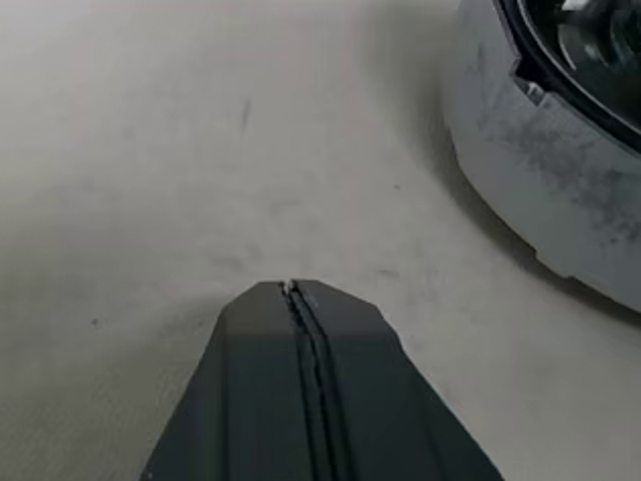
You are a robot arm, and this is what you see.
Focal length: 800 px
> Do you see a round silver motor housing anywhere?
Yes.
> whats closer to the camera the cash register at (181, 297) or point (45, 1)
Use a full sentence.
I can't tell, because I don't see any cash register.
